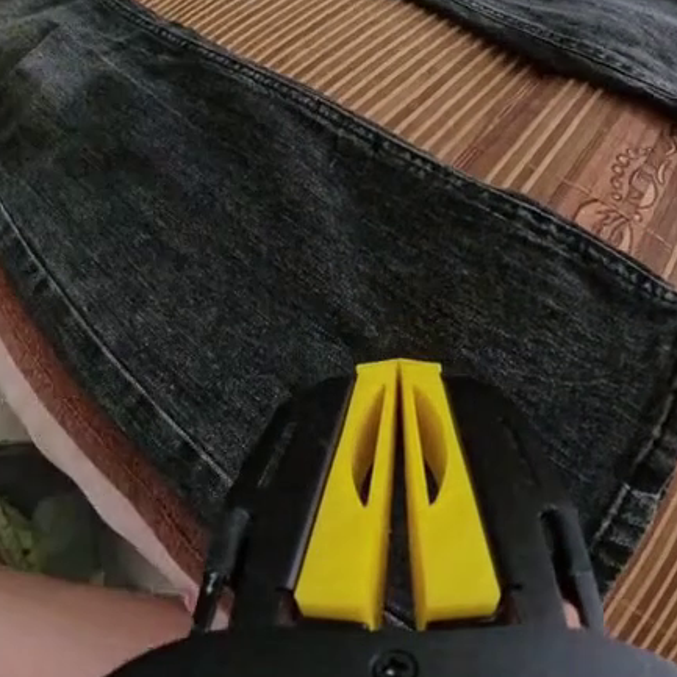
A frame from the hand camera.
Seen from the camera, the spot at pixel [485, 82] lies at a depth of 25.3cm.
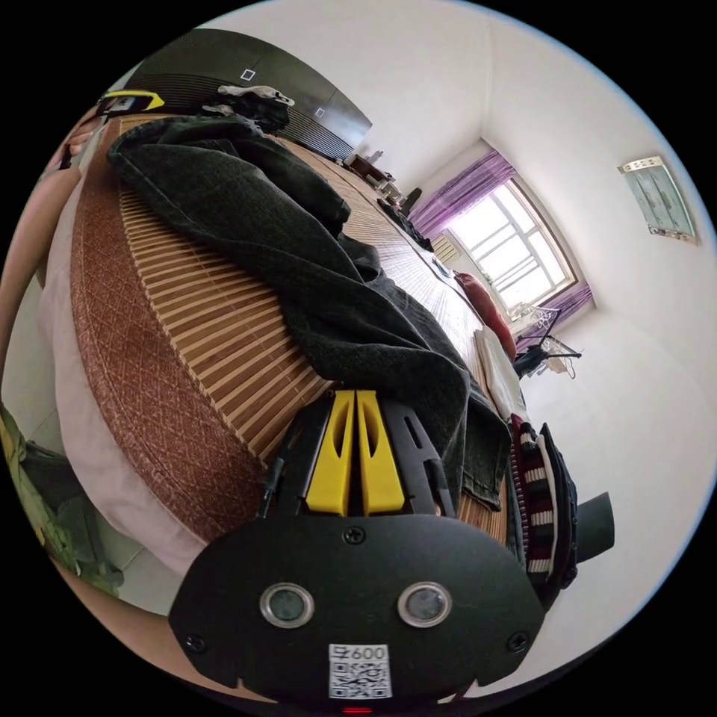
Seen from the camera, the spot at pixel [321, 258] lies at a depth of 20.4cm.
